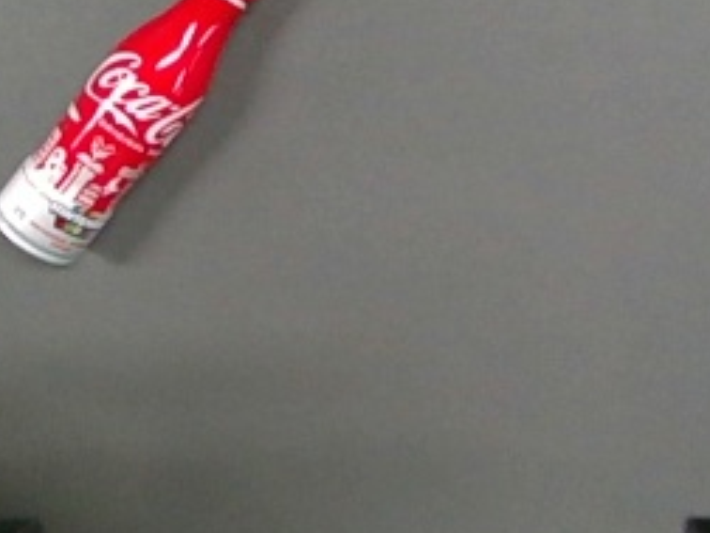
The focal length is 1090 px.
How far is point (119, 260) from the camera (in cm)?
60.4
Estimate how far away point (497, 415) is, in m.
0.610
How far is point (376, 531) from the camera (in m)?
0.622
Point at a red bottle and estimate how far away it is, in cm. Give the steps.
Location: (142, 94)
Endpoints: (94, 71), (173, 135)
Apparent span = √((173 - 94)² + (135 - 71)²) = 102 px
Actual span ≈ 5.1 cm
Depth = focal length × actual span / apparent span = 1090 × 5.1 / 102 = 54.5 cm
